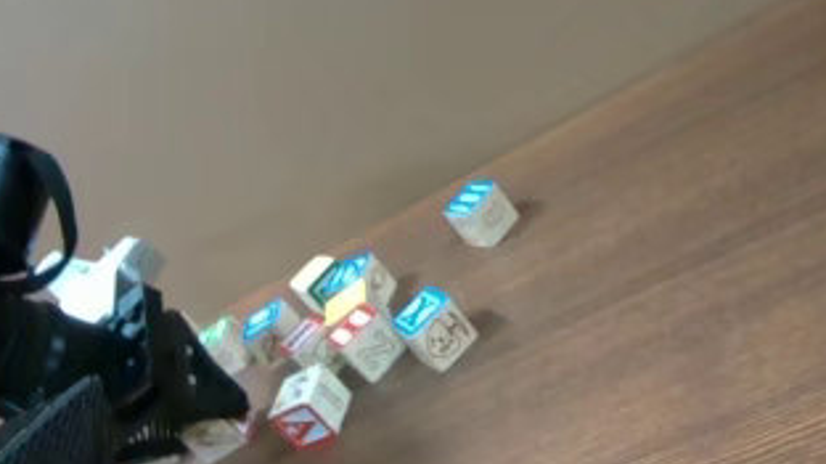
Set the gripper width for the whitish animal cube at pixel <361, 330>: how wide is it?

Approx. 0.035 meters.

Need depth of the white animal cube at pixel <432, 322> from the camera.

Approx. 0.459 meters.

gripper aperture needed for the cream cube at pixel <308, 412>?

Approx. 0.042 meters.

